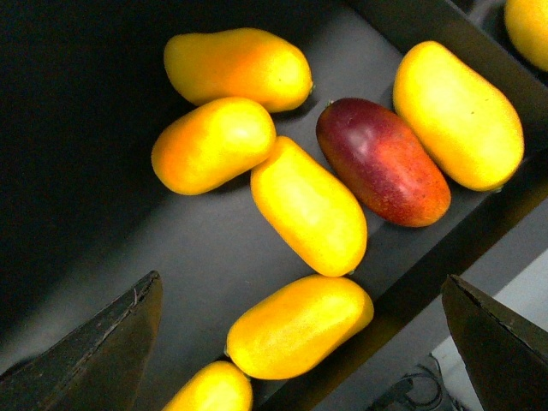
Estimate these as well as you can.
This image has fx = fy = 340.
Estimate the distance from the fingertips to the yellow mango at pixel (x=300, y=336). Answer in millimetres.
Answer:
159 mm.
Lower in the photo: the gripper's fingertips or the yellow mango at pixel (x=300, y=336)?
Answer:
The yellow mango at pixel (x=300, y=336).
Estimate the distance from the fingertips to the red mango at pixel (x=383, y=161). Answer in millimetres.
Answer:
154 mm.
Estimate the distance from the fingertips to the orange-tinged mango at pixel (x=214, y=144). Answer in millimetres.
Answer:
151 mm.
